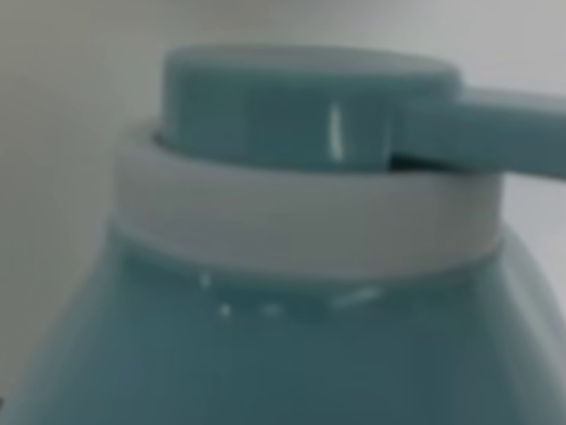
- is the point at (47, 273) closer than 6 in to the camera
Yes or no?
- no
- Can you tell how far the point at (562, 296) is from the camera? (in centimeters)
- 25.2 cm
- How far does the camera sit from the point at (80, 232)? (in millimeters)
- 263 mm
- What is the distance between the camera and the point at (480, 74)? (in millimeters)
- 239 mm
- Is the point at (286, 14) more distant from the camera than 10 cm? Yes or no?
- yes
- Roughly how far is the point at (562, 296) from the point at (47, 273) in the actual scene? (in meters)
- 0.140 m
